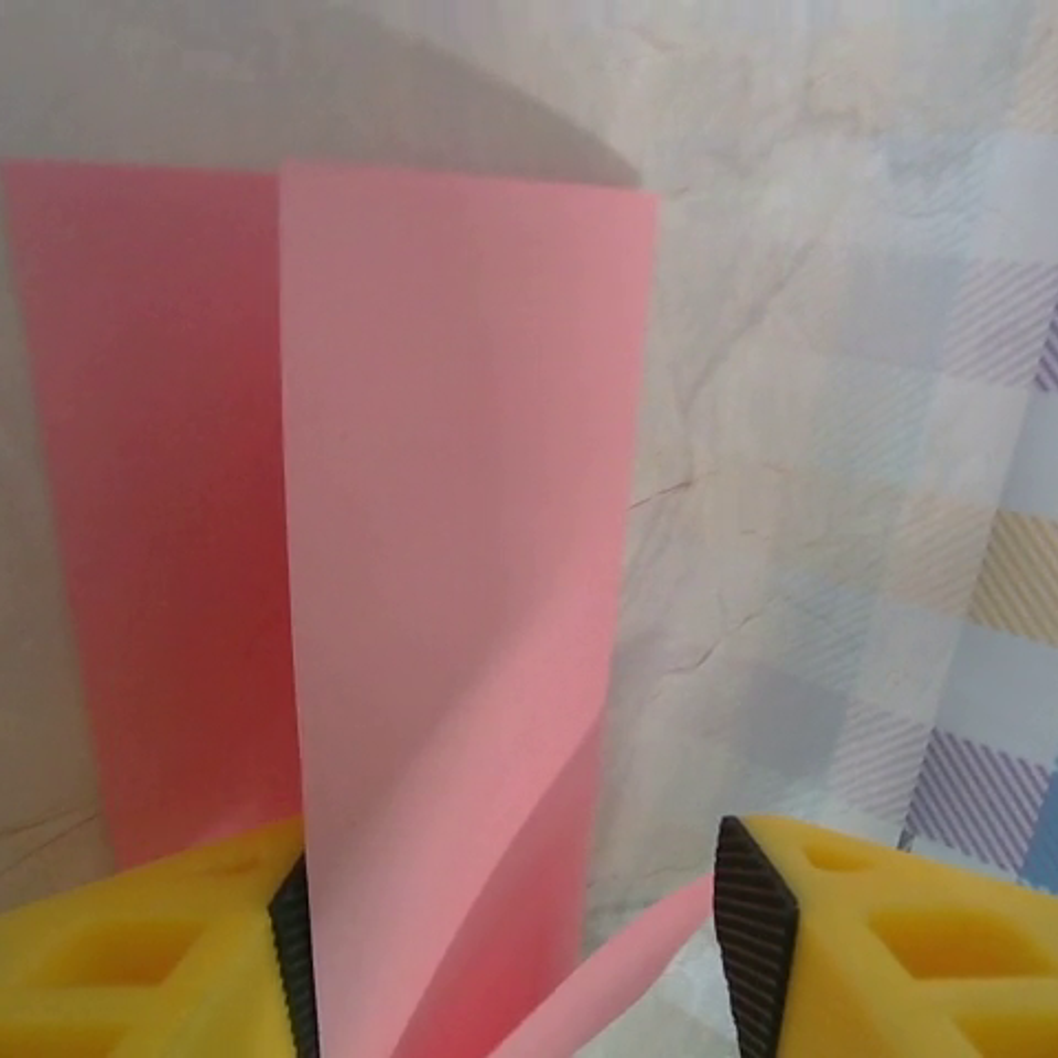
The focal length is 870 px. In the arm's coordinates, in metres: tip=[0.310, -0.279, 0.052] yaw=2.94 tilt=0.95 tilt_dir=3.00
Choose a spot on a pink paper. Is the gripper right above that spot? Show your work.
Pink paper: at (148, 265)
Spot straight below the gripper: (359, 770)
Offset right in the image ~ -0.012 m
Offset up in the image ~ 0.061 m
Image right, in the arm's axes = (cos(yaw), sin(yaw)) = (cos(2.94), sin(2.94)) = (-0.980, 0.200)
Image up, in the arm's axes = (-sin(yaw), cos(yaw)) = (-0.200, -0.980)
Move = offset right * image right + offset up * image up = -0.012 * (-0.980, 0.200) + 0.061 * (-0.200, -0.980) = (0.000, -0.062) m
New position = tip + move = (0.310, -0.279) + (0.000, -0.062) = (0.310, -0.341) m
Length of the move = sqrt(0.000**2 + (-0.062)**2) = 0.062 m
Lined up (within 0.02 m)? 0.062 >= 0.02, so no
